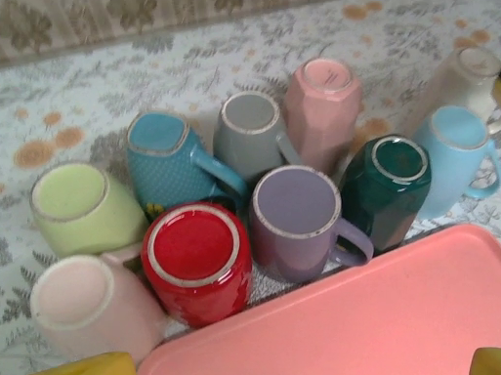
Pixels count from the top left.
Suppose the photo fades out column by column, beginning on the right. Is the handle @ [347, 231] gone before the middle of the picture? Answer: yes
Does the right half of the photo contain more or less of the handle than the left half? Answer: more
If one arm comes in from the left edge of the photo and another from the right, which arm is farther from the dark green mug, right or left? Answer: left
